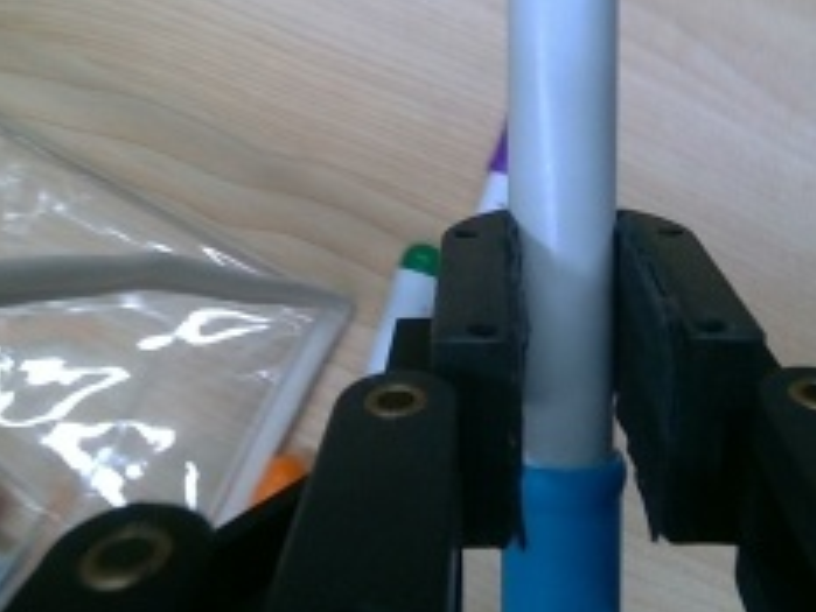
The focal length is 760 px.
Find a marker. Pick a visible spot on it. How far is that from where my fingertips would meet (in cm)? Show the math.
Where the fingertips would meet: at (556, 264), depth: about 11.2 cm
Marker: at (562, 571), depth: about 10.4 cm
Forward = object depth - fingertip depth = 10.4 - 11.2 = -0.8 cm
Right of the fingertips: about 0.0 cm
Down from the fingertips: about 4.2 cm
Distance = sqrt(forward^2 + right^2 + down^2) = sqrt((-0.8)^2 + 0.0^2 + 4.2^2) = 4.3 cm
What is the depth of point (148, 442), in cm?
24.4
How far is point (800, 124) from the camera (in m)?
0.252
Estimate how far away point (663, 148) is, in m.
0.253
